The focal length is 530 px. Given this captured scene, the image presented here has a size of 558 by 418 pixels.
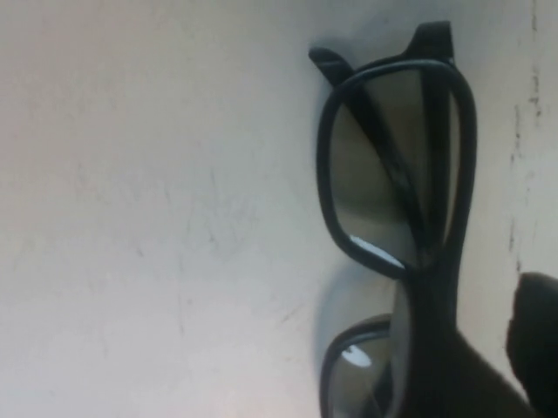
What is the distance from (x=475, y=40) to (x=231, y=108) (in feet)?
0.255

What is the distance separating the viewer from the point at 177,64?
162mm

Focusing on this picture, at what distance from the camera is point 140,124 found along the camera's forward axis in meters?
0.165

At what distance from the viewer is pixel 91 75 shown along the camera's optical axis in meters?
0.161

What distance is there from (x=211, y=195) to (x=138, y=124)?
32 mm

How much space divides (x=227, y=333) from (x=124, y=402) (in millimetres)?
44

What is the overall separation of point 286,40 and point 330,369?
4.34 inches

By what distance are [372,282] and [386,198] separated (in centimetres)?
3.1

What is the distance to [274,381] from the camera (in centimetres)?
18.8

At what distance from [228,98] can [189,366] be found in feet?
0.302

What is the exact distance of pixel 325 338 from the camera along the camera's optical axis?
185 mm

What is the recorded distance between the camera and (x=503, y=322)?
0.187 metres

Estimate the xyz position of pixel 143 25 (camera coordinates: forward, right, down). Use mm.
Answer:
(159, -40, -58)

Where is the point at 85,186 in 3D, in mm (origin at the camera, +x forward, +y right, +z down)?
(168, -61, -11)

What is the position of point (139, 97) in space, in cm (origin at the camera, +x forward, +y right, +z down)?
(16.3, -4.2, -3.8)

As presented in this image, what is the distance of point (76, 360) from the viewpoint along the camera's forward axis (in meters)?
0.181

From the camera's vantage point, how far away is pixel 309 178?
6.77 inches

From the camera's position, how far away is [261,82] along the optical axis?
0.539 ft
